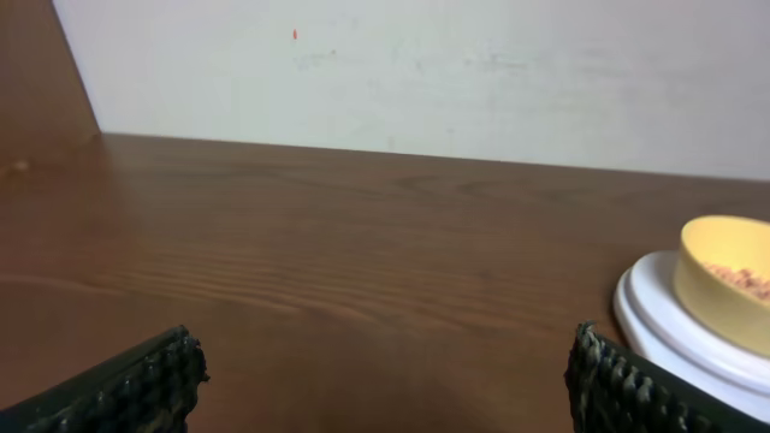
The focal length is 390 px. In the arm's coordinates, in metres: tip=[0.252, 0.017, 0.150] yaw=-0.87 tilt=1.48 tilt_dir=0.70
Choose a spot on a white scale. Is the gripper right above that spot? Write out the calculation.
White scale: pixel (726, 371)
Going straight down, the gripper lands: below the picture
Error right in the picture ≈ 0.222 m
Error up in the picture ≈ 0.096 m
Picture right, in the arm's axes = (cos(yaw), sin(yaw)) = (cos(-0.87), sin(-0.87)) = (0.645, -0.764)
Picture up, in the arm's axes = (-sin(yaw), cos(yaw)) = (0.764, 0.645)
Move = error right × picture right + error up × picture up = 0.222 × (0.645, -0.764) + 0.096 × (0.764, 0.645) = (0.217, -0.108) m
Goal = tip + move = (0.252, 0.017) + (0.217, -0.108) = (0.469, -0.091) m
Length of the move = √(0.217² + (-0.108)²) = 0.242 m
Lined up (within 0.02 m)? 0.242 ≥ 0.02, so no
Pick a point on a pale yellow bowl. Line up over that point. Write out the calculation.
Pale yellow bowl: pixel (726, 241)
Going straight down, the gripper lands: below the picture
Error right in the picture ≈ 0.277 m
Error up in the picture ≈ 0.192 m
Picture right, in the arm's axes = (cos(yaw), sin(yaw)) = (cos(-0.87), sin(-0.87)) = (0.645, -0.764)
Picture up, in the arm's axes = (-sin(yaw), cos(yaw)) = (0.764, 0.645)
Move = error right × picture right + error up × picture up = 0.277 × (0.645, -0.764) + 0.192 × (0.764, 0.645) = (0.325, -0.088) m
Goal = tip + move = (0.252, 0.017) + (0.325, -0.088) = (0.577, -0.071) m
Length of the move = √(0.325² + (-0.088)²) = 0.337 m
Lined up already (within 0.02 m)? 0.337 ≥ 0.02, so no
